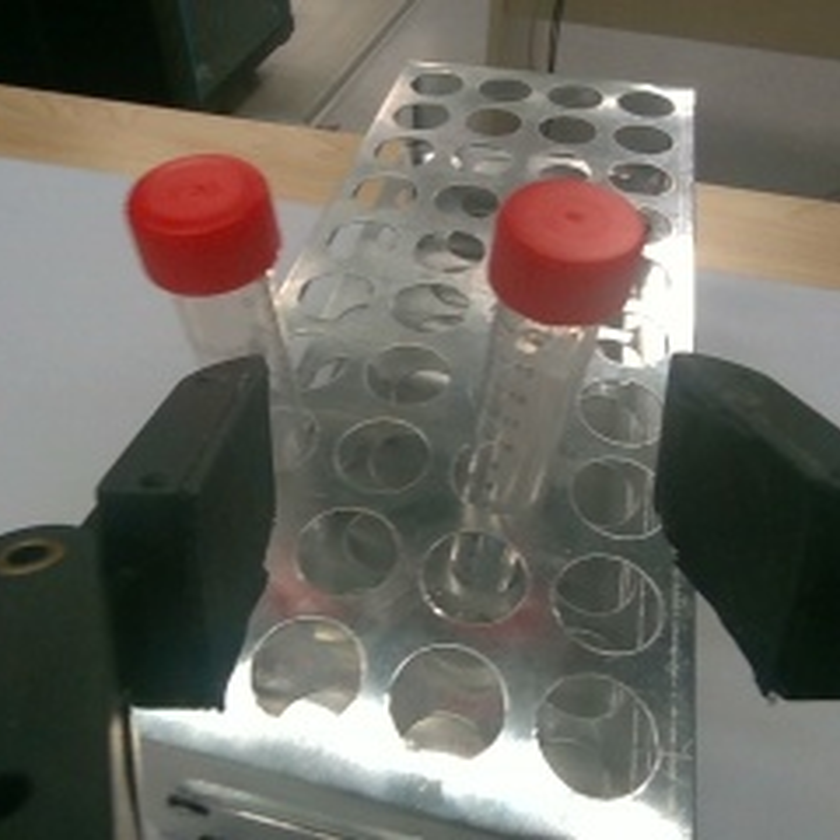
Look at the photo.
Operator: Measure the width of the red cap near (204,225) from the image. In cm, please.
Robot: 1.9
